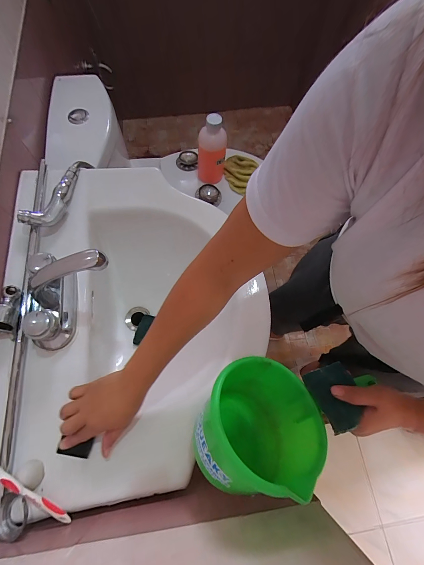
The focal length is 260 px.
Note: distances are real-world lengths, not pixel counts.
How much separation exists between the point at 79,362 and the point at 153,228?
1.011ft

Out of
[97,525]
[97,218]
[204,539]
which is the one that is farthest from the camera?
[97,218]

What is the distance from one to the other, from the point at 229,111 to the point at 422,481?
6.517 ft

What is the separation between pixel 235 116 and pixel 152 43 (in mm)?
882

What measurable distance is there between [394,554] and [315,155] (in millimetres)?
1626

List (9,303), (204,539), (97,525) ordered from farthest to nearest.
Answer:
1. (9,303)
2. (97,525)
3. (204,539)

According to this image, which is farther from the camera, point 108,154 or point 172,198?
point 108,154

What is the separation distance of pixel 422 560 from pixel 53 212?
1.76 m

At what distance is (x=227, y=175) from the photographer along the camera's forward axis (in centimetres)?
97.4

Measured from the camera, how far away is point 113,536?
32.1cm

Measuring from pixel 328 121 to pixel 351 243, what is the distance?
9.8cm

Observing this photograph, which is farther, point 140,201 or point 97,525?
point 140,201

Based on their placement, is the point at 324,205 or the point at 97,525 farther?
the point at 97,525

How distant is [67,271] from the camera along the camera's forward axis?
360 millimetres

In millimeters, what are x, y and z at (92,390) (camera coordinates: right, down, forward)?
(-176, 159, 388)

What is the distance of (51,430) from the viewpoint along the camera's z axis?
421mm

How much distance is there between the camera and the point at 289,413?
1.175 ft

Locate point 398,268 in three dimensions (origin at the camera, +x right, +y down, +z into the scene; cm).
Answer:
(13.9, -1.1, 19.7)

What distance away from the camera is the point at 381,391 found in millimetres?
331

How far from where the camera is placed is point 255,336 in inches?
20.24

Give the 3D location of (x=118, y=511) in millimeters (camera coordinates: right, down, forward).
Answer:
(-136, 334, 385)

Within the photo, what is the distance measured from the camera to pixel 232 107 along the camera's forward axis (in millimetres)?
1569

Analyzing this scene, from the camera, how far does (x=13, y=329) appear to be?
0.43 metres
